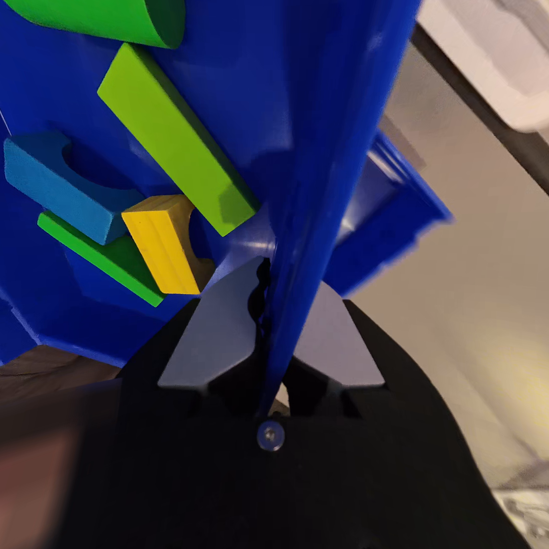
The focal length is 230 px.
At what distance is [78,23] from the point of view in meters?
0.090

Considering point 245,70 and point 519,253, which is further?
point 519,253

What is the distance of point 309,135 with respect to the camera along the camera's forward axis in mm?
98

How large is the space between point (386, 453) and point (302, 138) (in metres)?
0.123

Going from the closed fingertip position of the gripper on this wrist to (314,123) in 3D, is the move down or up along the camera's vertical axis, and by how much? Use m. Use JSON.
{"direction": "up", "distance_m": 0.054}

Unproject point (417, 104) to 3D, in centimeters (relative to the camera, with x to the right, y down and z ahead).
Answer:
(14.9, -17.7, 24.0)

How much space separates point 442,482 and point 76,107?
214 mm

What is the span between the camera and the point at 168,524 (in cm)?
3.9

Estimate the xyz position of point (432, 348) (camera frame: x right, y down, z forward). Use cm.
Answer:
(26.6, 12.5, 38.8)

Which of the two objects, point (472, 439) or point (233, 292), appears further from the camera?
point (472, 439)

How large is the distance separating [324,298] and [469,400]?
1.713ft

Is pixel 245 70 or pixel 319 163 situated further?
pixel 245 70

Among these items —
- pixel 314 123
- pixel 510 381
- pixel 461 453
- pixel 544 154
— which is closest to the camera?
pixel 461 453

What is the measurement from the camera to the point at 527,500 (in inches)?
22.83

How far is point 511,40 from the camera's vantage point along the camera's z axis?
0.202 m

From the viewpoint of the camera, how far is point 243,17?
0.097 metres

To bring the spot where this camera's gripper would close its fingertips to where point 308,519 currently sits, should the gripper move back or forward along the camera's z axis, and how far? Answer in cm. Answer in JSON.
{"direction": "back", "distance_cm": 10.6}

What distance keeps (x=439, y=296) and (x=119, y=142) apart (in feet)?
1.335

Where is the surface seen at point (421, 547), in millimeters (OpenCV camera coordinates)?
(23, 44, 37)

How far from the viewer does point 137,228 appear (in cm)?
13.4

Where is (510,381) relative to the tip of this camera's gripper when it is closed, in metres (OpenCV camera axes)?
(0.396, 0.186, 0.239)

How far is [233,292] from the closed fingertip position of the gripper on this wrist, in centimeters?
5.0

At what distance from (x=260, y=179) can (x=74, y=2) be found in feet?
0.302

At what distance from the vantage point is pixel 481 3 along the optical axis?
196 millimetres

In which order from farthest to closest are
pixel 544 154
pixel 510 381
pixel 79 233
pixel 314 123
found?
pixel 510 381
pixel 544 154
pixel 79 233
pixel 314 123

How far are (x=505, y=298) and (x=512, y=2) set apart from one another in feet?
1.028

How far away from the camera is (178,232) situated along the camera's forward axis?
0.133m
